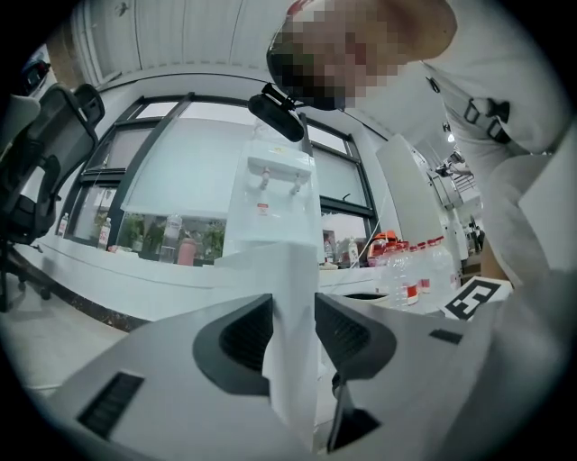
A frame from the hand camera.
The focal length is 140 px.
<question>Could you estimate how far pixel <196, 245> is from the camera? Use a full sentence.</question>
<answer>Seen from the camera, pixel <196, 245> lies at a depth of 88.1 centimeters.</answer>
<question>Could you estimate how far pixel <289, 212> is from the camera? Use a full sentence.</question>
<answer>Seen from the camera, pixel <289, 212> lies at a depth of 45.8 centimeters.</answer>
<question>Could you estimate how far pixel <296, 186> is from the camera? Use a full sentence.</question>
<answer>Seen from the camera, pixel <296, 186> lies at a depth of 45.1 centimeters.</answer>
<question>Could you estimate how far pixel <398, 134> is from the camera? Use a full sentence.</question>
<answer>Seen from the camera, pixel <398, 134> lies at a depth of 122.3 centimeters.</answer>
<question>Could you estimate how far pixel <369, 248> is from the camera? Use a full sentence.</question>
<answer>Seen from the camera, pixel <369, 248> lies at a depth of 128.0 centimeters.</answer>
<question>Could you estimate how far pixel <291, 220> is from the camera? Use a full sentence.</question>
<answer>Seen from the camera, pixel <291, 220> lies at a depth of 44.9 centimeters.</answer>
